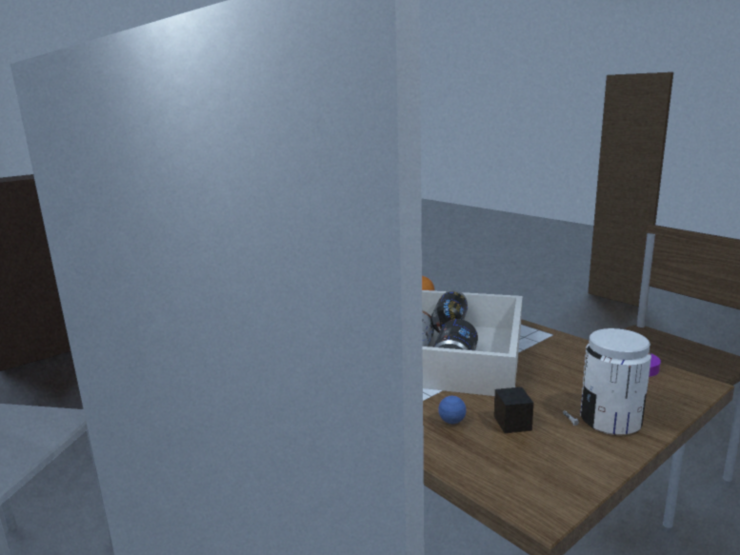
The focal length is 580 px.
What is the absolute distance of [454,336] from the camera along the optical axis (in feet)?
3.388

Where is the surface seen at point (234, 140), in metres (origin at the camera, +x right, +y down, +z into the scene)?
(-0.122, -0.124, 0.524)

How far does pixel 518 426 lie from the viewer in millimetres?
874

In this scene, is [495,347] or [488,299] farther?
[488,299]

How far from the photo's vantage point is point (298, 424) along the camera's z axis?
21.82 inches

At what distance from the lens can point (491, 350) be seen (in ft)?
3.747

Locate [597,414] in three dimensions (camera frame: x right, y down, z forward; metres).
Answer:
(0.336, 0.203, 0.860)

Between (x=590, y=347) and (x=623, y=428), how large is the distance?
0.126 meters

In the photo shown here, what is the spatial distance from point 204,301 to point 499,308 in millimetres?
735

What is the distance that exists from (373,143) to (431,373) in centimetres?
67.7

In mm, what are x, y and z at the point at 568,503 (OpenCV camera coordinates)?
(247, 281, 726)

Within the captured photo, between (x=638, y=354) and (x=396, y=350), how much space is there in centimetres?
54.5

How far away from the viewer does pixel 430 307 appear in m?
1.276

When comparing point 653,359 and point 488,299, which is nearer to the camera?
point 653,359

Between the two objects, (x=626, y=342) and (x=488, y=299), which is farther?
(x=488, y=299)

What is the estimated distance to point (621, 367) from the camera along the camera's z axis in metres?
0.822

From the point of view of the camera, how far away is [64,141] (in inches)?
38.32

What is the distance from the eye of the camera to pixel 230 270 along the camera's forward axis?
23.38 inches

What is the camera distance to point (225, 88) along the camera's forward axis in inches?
20.32

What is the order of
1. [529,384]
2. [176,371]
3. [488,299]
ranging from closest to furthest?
[176,371] < [529,384] < [488,299]

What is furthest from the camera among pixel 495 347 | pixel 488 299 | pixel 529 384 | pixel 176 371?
pixel 488 299

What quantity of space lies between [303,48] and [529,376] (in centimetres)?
78.8

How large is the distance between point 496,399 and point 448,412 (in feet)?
0.265
